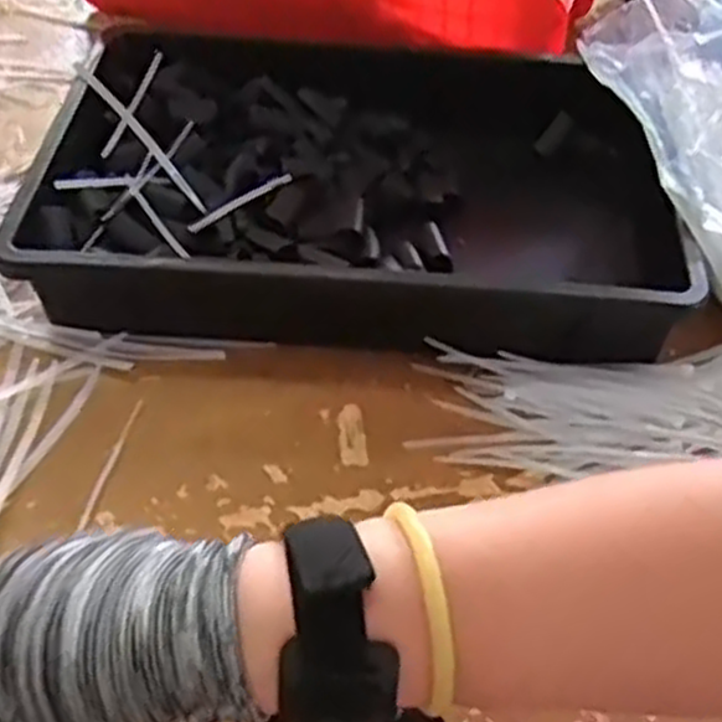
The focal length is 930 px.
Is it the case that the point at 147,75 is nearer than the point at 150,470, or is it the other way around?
the point at 150,470

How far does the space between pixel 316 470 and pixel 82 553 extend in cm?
18.1

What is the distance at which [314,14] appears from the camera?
0.74 m

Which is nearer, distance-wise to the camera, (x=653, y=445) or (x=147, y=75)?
(x=653, y=445)

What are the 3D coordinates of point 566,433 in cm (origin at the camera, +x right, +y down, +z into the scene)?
(10.8, 3.8, 47.9)

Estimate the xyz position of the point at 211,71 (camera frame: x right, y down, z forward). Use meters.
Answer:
(-0.098, -0.191, 0.656)

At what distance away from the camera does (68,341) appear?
530 mm

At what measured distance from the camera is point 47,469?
0.48 m

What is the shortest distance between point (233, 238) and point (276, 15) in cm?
27.9

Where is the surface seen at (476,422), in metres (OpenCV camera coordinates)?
(0.062, 0.033, 0.493)

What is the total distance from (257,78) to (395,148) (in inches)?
3.91

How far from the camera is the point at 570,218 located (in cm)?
60.5

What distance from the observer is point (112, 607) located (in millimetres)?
282

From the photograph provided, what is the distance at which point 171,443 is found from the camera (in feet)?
1.59

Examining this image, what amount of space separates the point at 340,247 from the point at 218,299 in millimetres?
89

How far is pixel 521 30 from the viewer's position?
2.233 feet

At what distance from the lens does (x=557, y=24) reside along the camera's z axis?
2.174ft

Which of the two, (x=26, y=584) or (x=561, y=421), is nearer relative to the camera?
(x=26, y=584)

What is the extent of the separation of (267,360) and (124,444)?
91mm

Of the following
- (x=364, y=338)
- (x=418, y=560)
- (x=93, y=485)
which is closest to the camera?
(x=418, y=560)

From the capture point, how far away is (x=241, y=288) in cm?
49.8

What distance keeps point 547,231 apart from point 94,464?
0.31 meters

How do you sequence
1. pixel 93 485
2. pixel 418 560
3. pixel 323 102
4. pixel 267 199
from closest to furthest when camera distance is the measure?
pixel 418 560 < pixel 93 485 < pixel 267 199 < pixel 323 102
